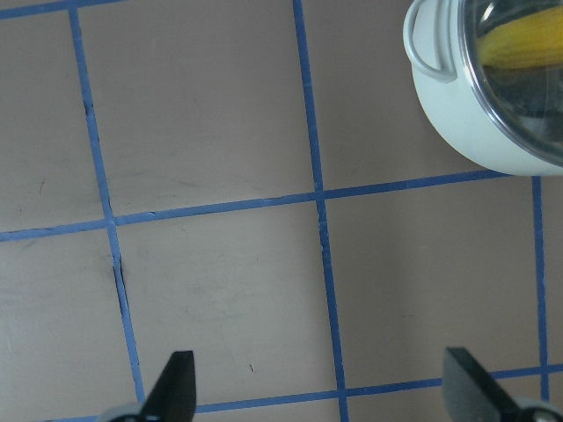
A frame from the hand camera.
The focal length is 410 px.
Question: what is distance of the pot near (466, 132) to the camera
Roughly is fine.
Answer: roughly 36 cm

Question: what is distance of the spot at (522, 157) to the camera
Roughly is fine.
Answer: roughly 33 cm

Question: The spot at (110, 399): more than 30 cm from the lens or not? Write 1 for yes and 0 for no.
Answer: 1

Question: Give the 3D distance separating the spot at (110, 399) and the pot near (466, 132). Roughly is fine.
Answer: roughly 49 cm

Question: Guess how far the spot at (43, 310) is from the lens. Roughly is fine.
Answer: roughly 48 cm

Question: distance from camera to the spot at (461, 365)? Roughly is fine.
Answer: roughly 13 cm

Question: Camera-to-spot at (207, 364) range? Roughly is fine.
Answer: roughly 48 cm

